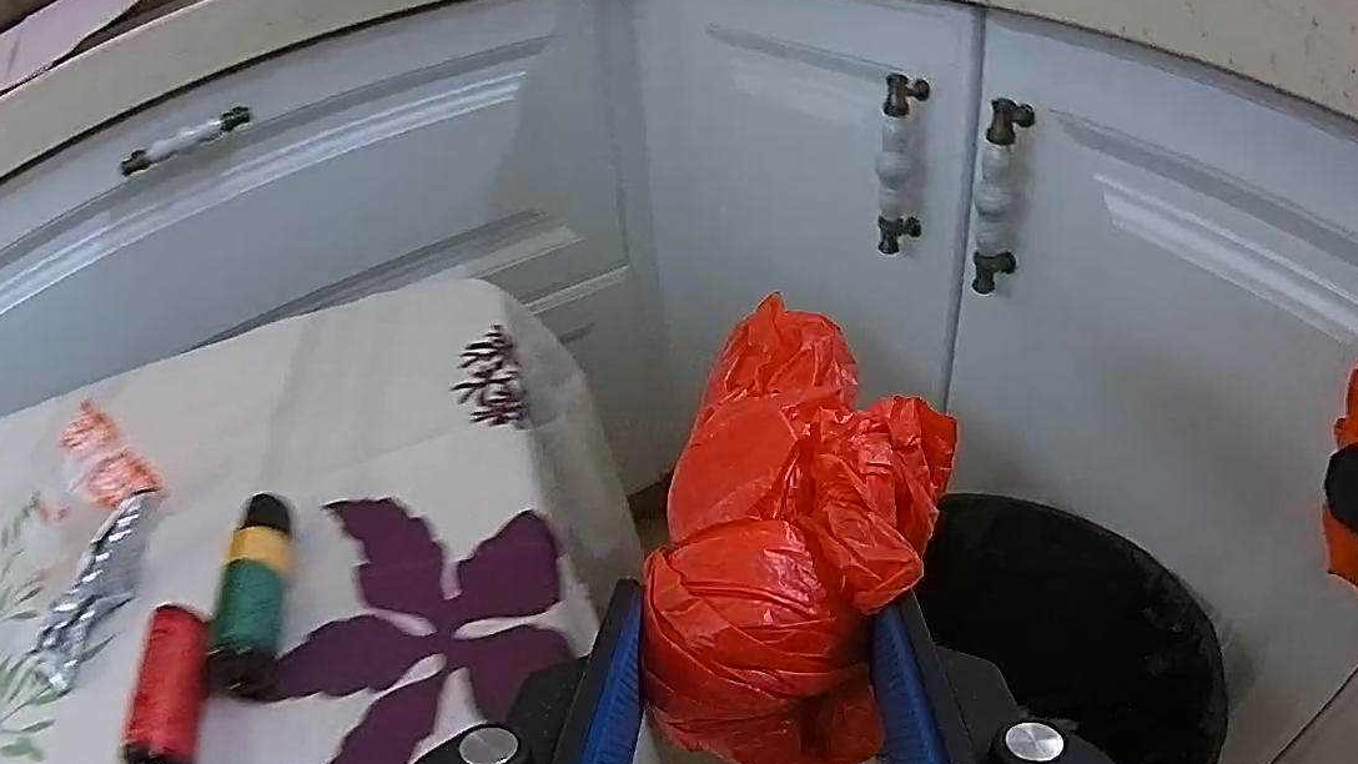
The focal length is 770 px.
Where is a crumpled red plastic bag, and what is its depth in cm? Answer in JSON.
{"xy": [784, 557], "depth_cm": 10.7}
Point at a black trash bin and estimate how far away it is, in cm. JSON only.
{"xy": [1108, 608], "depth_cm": 44.6}
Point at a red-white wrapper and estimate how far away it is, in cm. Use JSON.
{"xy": [105, 458], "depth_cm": 21.5}
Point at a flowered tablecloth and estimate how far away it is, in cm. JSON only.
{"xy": [423, 446], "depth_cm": 26.8}
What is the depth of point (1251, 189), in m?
0.294
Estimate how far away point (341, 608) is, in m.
0.206
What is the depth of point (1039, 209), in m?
0.406
